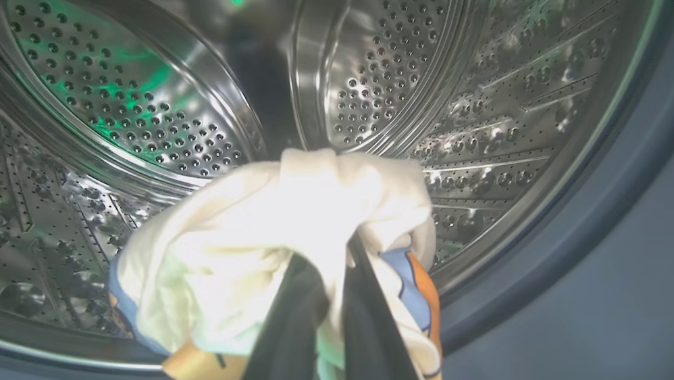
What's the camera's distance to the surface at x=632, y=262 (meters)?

I'd say 0.107 meters.

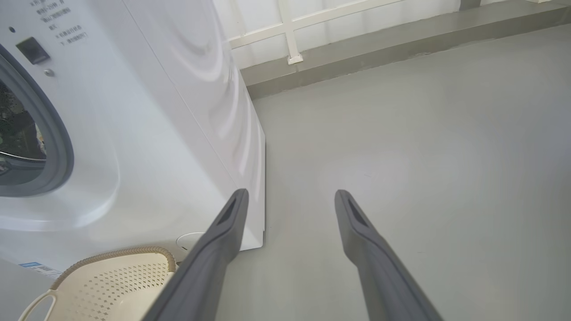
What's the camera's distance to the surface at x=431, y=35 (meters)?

I'd say 0.884 meters.

